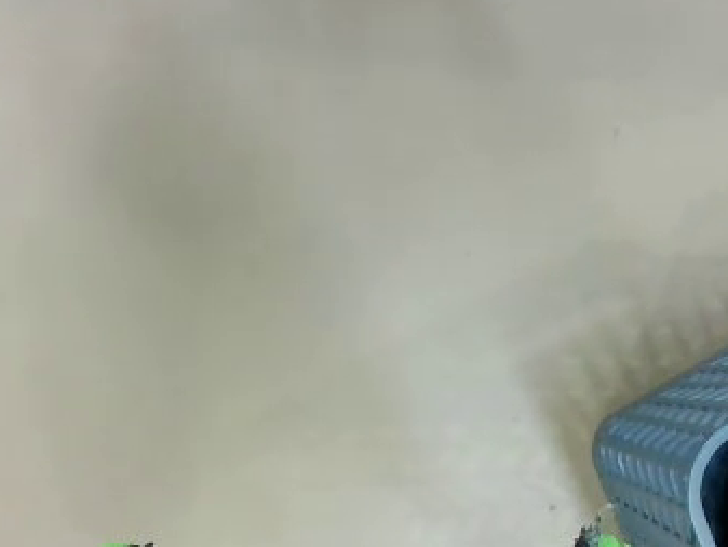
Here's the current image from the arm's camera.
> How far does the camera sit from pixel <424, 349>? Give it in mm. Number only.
359
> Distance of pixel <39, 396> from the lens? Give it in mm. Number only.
346
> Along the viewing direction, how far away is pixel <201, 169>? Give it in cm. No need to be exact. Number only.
36
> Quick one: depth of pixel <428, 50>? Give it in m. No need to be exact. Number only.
0.37
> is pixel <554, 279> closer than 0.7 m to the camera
Yes
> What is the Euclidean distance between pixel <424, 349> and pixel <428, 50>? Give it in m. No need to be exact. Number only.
0.14
